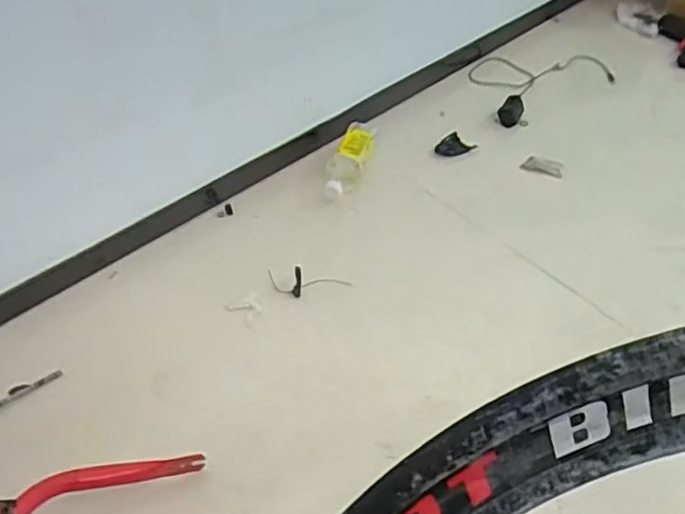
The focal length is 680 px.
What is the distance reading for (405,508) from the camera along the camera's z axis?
0.20m

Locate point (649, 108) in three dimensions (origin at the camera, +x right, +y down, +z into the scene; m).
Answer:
(0.614, -0.296, 1.360)

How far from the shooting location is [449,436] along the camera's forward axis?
20.3 cm

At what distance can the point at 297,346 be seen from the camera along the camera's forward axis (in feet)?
3.17

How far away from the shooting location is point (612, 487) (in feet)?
0.64

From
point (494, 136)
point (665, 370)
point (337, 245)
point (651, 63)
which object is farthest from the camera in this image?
point (651, 63)

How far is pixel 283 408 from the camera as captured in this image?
871mm

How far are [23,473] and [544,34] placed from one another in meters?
1.29

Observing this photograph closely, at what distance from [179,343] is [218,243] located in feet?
0.64

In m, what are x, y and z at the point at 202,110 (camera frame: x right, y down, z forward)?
(-0.224, -0.233, 1.085)

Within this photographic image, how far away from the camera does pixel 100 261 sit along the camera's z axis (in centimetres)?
103.4

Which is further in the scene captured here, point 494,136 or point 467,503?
point 494,136

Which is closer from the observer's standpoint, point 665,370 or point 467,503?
point 665,370

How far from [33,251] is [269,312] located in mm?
336

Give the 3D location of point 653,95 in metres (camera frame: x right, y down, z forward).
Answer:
(0.633, -0.328, 1.383)

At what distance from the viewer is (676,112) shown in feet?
4.41

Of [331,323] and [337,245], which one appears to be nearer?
[331,323]

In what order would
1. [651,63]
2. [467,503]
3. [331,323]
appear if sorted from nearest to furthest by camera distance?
[467,503]
[331,323]
[651,63]

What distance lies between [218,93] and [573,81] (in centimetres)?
76.3

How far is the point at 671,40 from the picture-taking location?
4.796ft

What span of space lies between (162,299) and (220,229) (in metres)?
0.17

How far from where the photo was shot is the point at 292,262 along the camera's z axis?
40.96 inches
